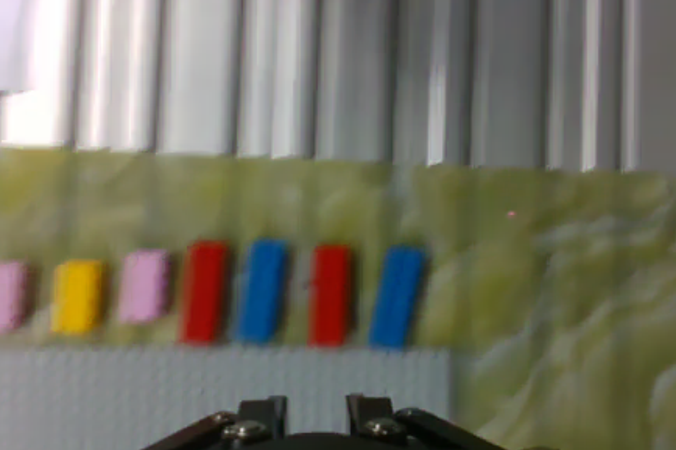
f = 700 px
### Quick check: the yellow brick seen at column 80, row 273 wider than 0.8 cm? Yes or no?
Yes

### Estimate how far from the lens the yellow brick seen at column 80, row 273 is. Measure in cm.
Roughly 31.7 cm

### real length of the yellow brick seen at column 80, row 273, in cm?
Roughly 3.3 cm

